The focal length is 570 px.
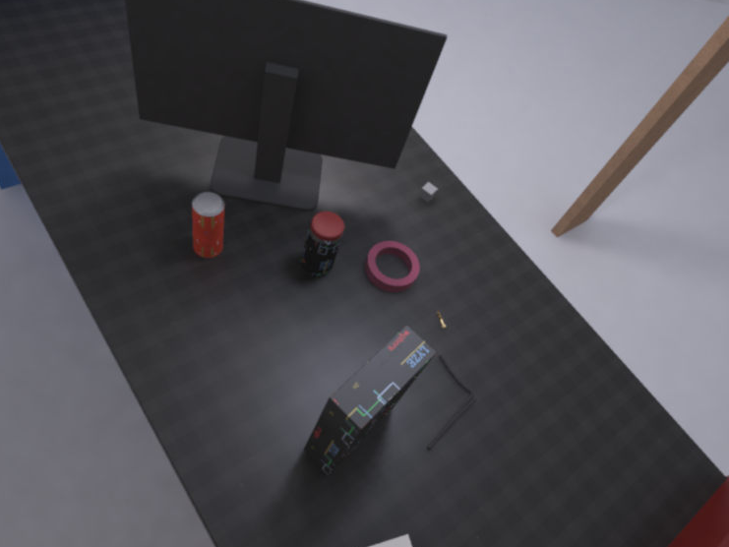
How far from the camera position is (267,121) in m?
1.055

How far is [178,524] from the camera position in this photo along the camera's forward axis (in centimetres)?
146.7

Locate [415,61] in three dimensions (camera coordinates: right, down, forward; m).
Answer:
(0.086, -0.358, 0.968)

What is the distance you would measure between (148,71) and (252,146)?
0.277 metres

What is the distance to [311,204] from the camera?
3.880 feet

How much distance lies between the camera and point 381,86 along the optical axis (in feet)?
3.320

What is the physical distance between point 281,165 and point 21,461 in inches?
41.02

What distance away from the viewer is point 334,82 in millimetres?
1009

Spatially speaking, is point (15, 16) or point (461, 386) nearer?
point (461, 386)

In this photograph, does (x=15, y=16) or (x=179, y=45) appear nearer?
(x=179, y=45)

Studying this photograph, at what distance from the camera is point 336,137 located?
43.93 inches

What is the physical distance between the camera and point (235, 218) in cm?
113.1

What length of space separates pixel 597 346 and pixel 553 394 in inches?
6.51

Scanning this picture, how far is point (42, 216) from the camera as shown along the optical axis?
3.401ft

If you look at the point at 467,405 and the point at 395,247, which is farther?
the point at 395,247

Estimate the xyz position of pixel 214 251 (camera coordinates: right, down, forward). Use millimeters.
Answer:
(-275, -41, 1054)

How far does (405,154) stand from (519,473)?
0.737 metres

